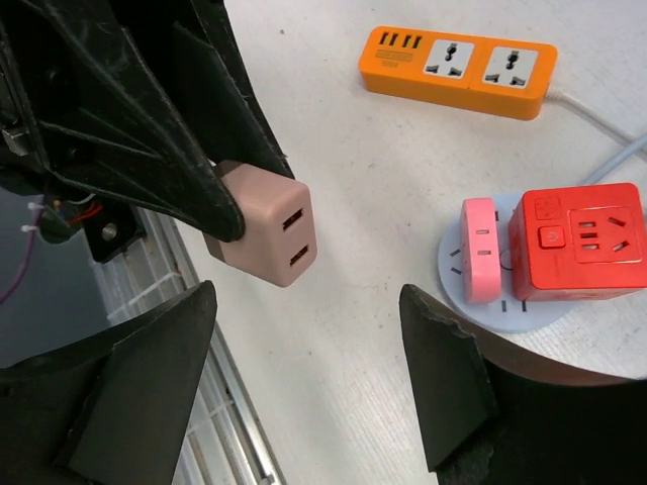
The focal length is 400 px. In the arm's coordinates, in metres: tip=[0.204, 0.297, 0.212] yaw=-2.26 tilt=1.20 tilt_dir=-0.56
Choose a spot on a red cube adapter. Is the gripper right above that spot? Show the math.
Red cube adapter: at (578, 239)
Spot straight below the gripper: (392, 333)
Error right in the picture ≈ 0.120 m
Error up in the picture ≈ 0.040 m
Picture right, in the arm's axes = (cos(yaw), sin(yaw)) = (cos(-2.26), sin(-2.26)) = (-0.636, -0.772)
Picture up, in the arm's axes = (-sin(yaw), cos(yaw)) = (0.772, -0.636)
Move = error right × picture right + error up × picture up = 0.120 × (-0.636, -0.772) + 0.040 × (0.772, -0.636) = (-0.045, -0.118) m
Target = tip + move = (0.204, 0.297) + (-0.045, -0.118) = (0.159, 0.179) m
Distance to move = √((-0.045)² + (-0.118)²) = 0.126 m
Lined up (within 0.02 m)? 0.126 ≥ 0.02, so no
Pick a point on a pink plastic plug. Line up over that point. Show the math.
Pink plastic plug: at (481, 265)
Spot straight below the gripper: (392, 333)
Error right in the picture ≈ 0.068 m
Error up in the picture ≈ 0.030 m
Picture right, in the arm's axes = (cos(yaw), sin(yaw)) = (cos(-2.26), sin(-2.26)) = (-0.636, -0.772)
Picture up, in the arm's axes = (-sin(yaw), cos(yaw)) = (0.772, -0.636)
Move = error right × picture right + error up × picture up = 0.068 × (-0.636, -0.772) + 0.030 × (0.772, -0.636) = (-0.020, -0.072) m
Target = tip + move = (0.204, 0.297) + (-0.020, -0.072) = (0.184, 0.225) m
Distance to move = √((-0.020)² + (-0.072)²) = 0.075 m
Already lined up (within 0.02 m)? 0.075 ≥ 0.02, so no
